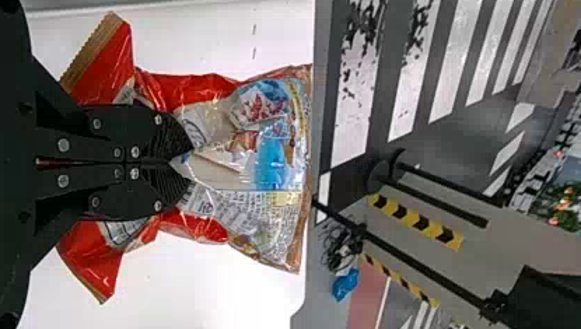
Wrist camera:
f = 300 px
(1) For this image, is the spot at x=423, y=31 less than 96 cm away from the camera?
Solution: no
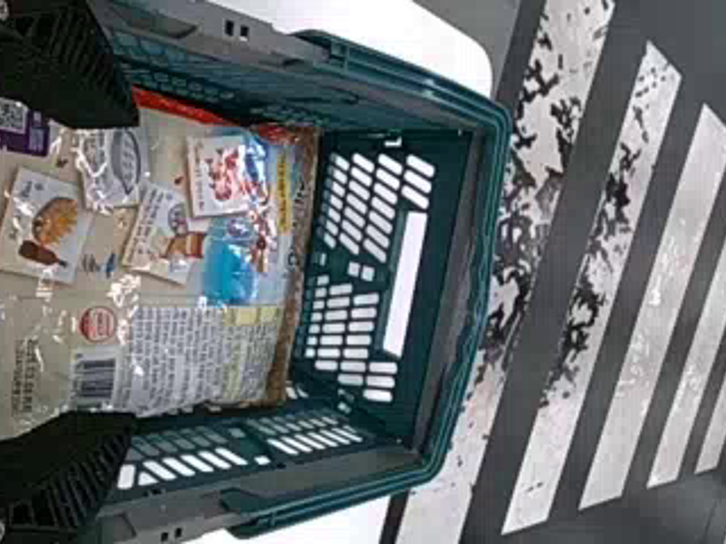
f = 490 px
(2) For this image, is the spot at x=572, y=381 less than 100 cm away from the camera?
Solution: no
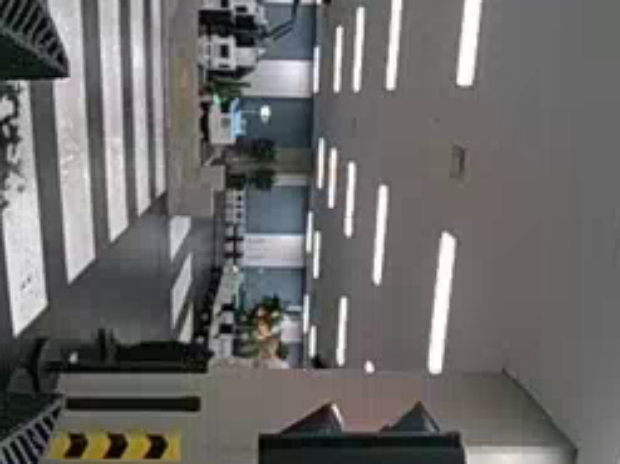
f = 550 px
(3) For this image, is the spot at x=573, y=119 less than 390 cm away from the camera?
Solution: yes
